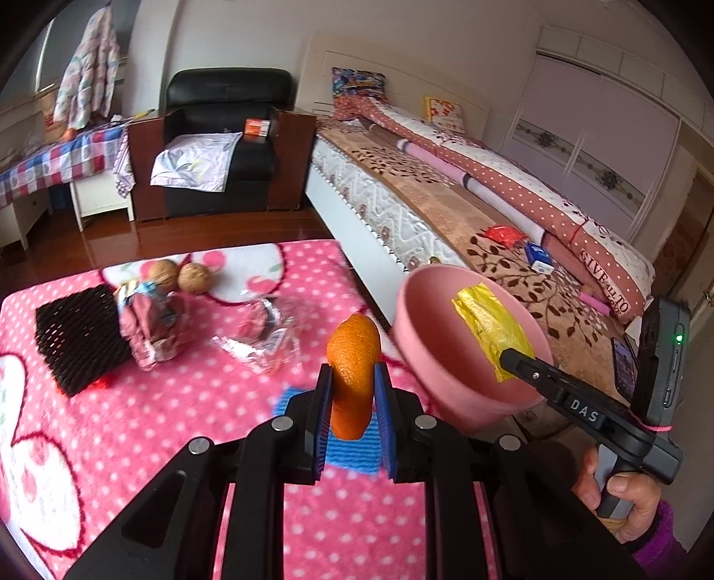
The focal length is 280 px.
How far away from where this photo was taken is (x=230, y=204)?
3.966 feet

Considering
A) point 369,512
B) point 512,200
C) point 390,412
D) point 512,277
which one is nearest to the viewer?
point 390,412

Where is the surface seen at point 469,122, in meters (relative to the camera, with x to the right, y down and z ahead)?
(1.051, -1.659, 1.971)

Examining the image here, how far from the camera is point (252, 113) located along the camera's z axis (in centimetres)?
124.8

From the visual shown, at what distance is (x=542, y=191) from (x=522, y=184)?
0.198ft

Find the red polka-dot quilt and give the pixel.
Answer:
[612, 285]

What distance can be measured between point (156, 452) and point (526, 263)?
0.662 metres

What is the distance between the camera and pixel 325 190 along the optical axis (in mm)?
1170

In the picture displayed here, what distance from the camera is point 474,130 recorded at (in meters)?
2.045

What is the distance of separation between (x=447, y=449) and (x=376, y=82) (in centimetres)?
203.7

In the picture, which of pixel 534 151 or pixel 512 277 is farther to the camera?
pixel 534 151

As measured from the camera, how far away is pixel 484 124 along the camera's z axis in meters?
2.038

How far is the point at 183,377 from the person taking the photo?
19.8 cm

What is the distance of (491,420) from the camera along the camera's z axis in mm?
235

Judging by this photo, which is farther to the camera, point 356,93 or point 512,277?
point 356,93

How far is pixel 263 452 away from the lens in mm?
63

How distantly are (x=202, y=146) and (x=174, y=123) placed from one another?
0.913 ft

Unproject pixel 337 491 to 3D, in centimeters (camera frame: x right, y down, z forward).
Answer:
(-1.3, 13.9, 16.9)
